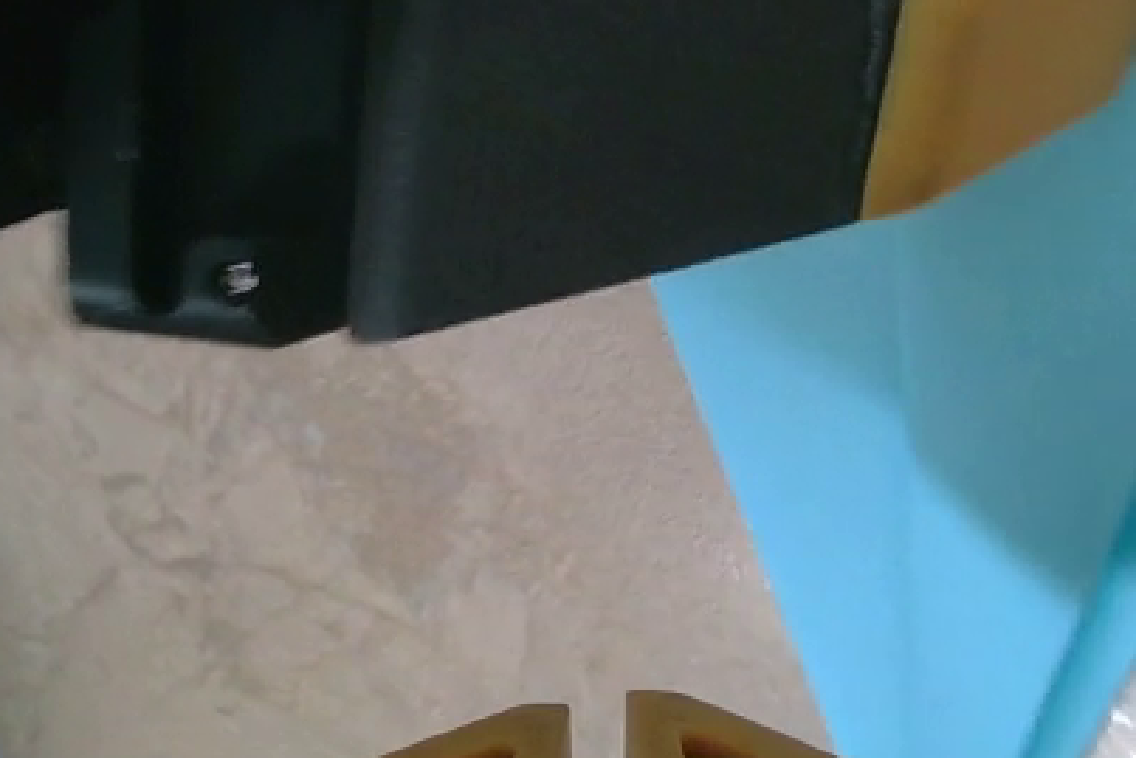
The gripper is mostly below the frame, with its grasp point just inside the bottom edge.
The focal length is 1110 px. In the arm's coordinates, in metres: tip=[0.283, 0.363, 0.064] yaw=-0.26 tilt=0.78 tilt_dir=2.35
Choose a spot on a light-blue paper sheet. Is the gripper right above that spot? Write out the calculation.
Light-blue paper sheet: pixel (985, 409)
Going straight down, the gripper lands at: (880, 601)
Offset right in the image ≈ 0.012 m
Offset up in the image ≈ 0.024 m
Image right, in the arm's axes = (cos(yaw), sin(yaw)) = (cos(-0.26), sin(-0.26)) = (0.966, -0.257)
Image up, in the arm's axes = (-sin(yaw), cos(yaw)) = (0.257, 0.966)
Move = offset right × image right + offset up × image up = 0.012 × (0.966, -0.257) + 0.024 × (0.257, 0.966) = (0.018, 0.020) m
New position = tip + move = (0.283, 0.363) + (0.018, 0.020) = (0.301, 0.383) m
Distance to move = √(0.018² + 0.020²) = 0.027 m
Lined up (within 0.02 m)? 0.027 ≥ 0.02, so no
